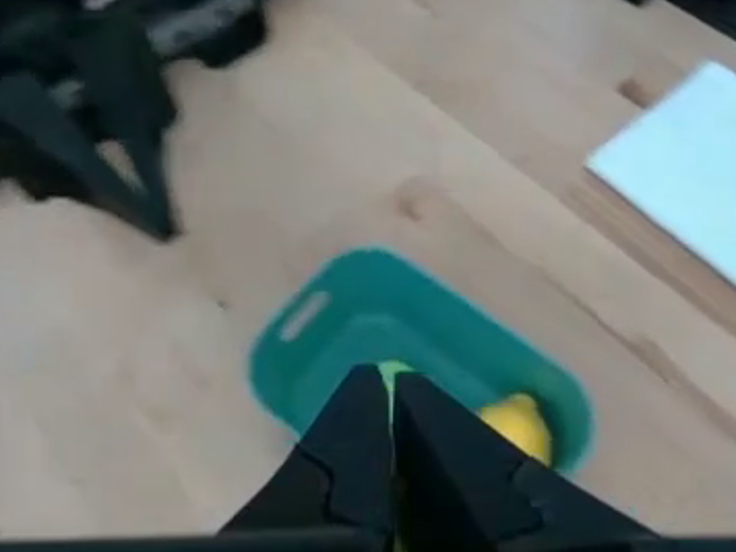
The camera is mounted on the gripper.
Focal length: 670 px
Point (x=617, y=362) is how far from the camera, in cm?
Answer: 37.3
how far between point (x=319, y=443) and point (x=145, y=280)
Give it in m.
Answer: 0.366
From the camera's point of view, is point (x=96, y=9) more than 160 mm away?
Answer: yep
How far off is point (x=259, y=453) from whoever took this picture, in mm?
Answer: 364
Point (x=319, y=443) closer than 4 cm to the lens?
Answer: nope
